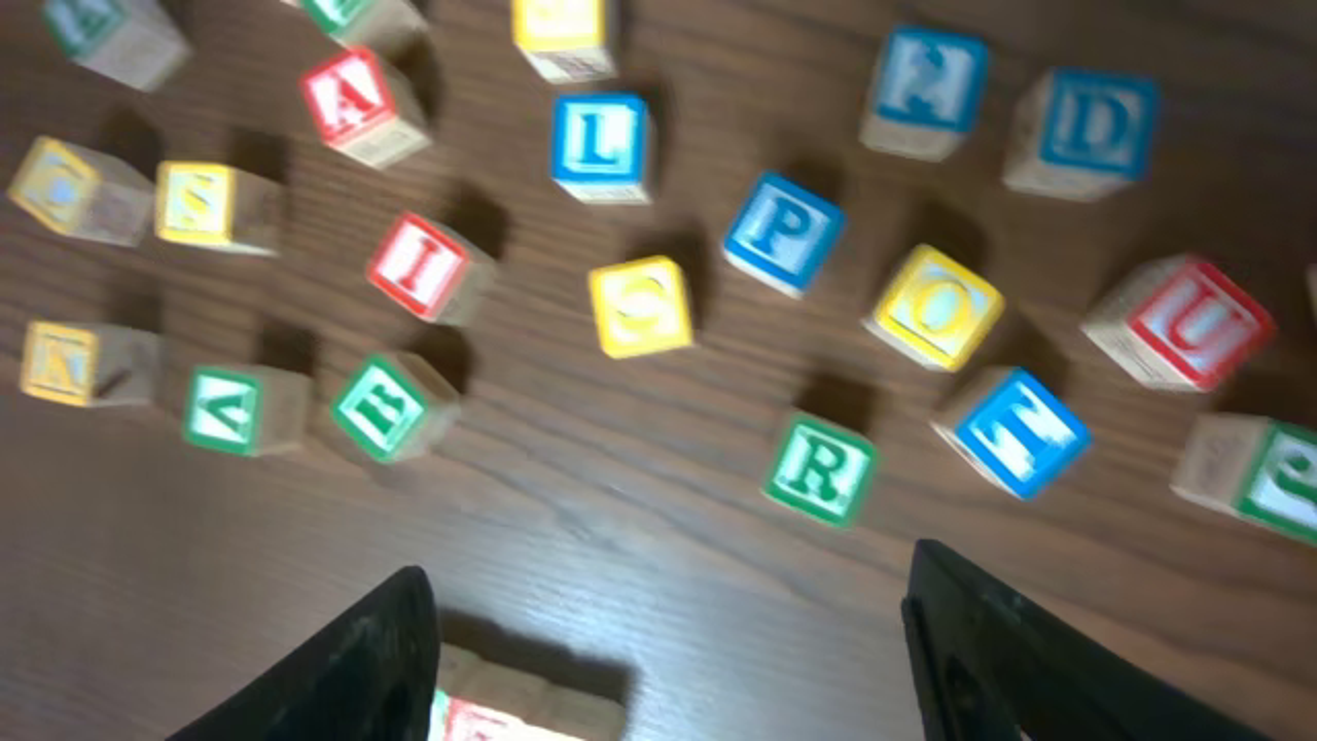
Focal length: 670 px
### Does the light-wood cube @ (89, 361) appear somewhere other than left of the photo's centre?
no

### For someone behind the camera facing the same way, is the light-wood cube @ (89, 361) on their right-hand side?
no

